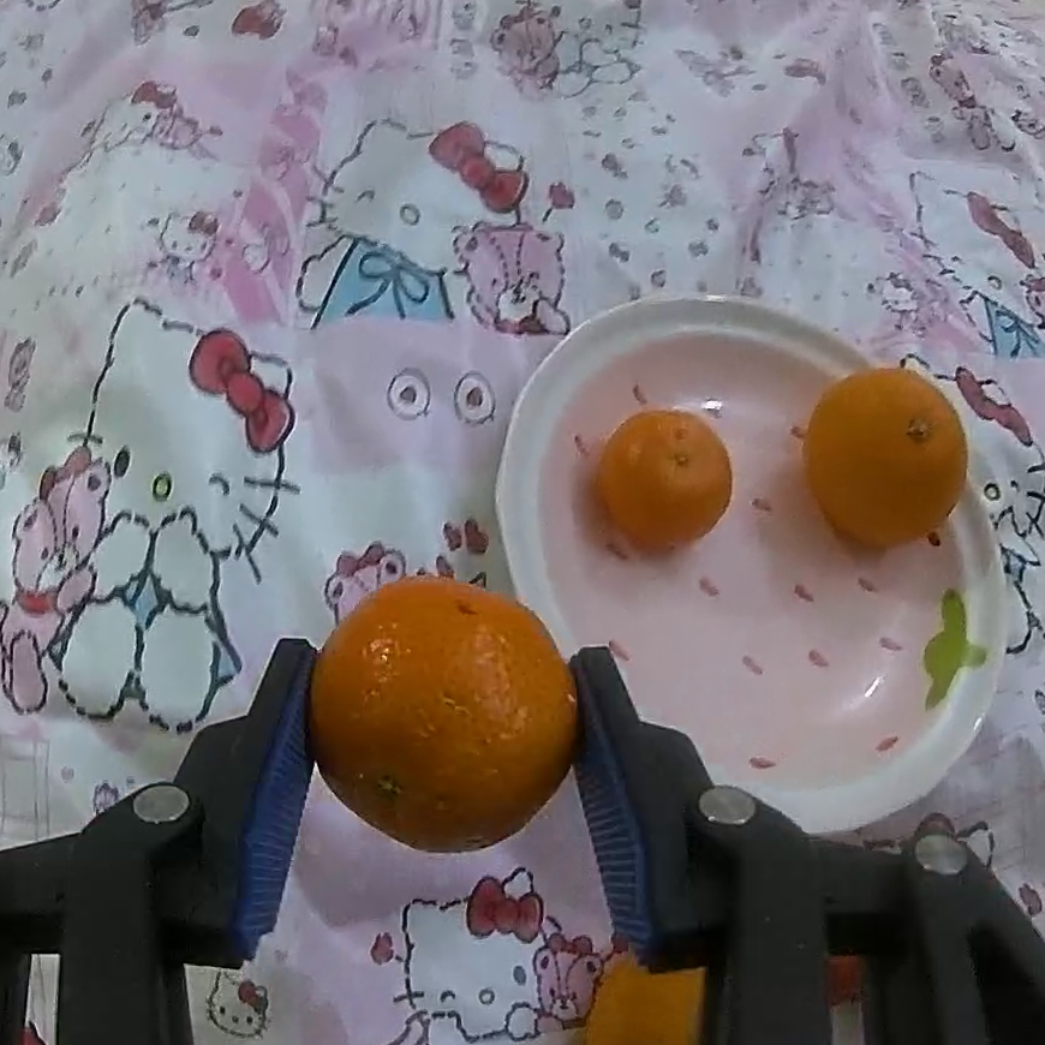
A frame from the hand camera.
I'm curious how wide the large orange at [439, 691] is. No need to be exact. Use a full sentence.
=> The real-world width of the large orange at [439, 691] is close to 0.04 metres.
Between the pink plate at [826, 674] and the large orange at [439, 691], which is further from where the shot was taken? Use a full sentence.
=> Of the large orange at [439, 691] and the pink plate at [826, 674], the one with the larger depth is the pink plate.
